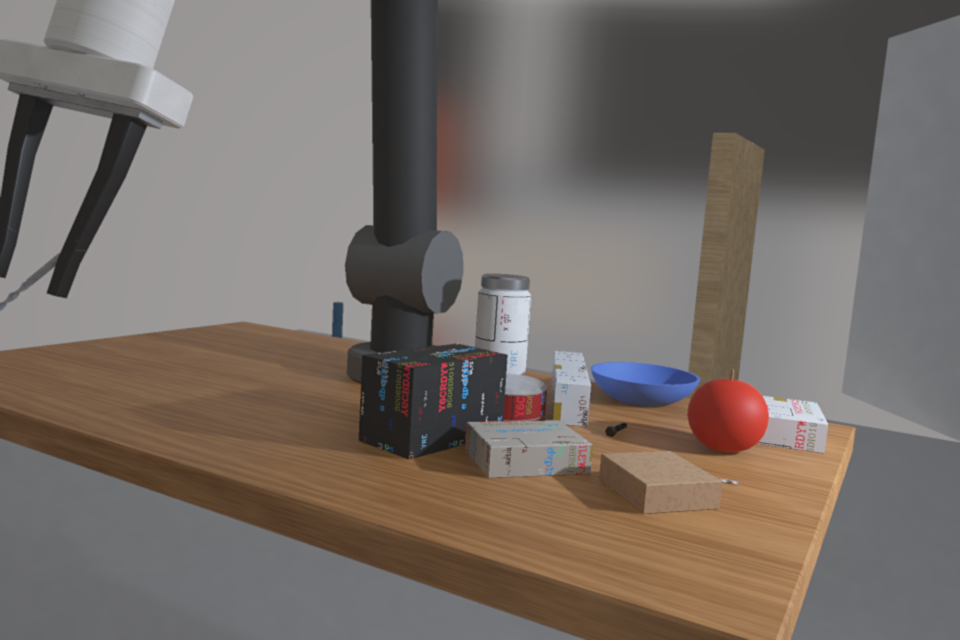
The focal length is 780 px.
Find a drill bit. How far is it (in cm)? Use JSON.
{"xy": [31, 281], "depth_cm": 51.3}
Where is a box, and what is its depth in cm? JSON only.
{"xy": [570, 389], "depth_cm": 77.6}
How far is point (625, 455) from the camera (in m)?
0.62
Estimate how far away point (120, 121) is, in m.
0.50
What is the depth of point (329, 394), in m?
0.84
